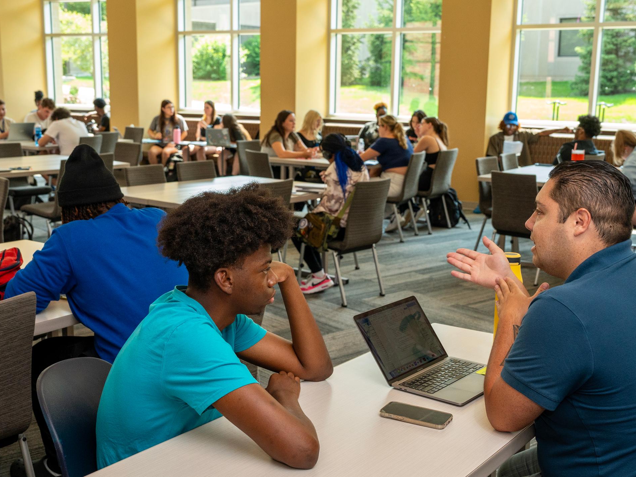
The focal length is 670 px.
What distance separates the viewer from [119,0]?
12472 millimetres

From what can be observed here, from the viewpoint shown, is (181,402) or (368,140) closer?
(181,402)

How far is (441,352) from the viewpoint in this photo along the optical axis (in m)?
1.93

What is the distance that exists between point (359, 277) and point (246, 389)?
4264 millimetres

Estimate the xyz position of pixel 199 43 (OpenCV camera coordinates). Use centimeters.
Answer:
(-229, -378, 1289)

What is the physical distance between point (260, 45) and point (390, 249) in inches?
243

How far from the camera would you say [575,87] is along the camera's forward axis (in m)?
9.18

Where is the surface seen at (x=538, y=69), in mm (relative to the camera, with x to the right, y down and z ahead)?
(3092, -2365, 9369)

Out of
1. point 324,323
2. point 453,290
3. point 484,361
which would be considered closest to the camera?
point 484,361

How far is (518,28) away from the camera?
30.4ft

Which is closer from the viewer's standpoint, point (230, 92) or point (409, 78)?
point (409, 78)

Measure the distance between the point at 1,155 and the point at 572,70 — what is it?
7.33 metres

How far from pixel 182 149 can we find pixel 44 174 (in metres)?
4.05

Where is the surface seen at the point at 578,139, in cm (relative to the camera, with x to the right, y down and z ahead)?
(256, -97, 656)

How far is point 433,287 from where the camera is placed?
5.31m

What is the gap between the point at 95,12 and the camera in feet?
46.5

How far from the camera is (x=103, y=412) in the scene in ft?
4.76

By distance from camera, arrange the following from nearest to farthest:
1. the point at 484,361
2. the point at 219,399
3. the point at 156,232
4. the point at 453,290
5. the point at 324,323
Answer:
the point at 219,399
the point at 484,361
the point at 156,232
the point at 324,323
the point at 453,290

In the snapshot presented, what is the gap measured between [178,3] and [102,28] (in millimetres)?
2252

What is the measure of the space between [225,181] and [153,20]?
8128 millimetres

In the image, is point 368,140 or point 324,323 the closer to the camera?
point 324,323

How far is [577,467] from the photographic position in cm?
142

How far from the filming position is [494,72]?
900 cm
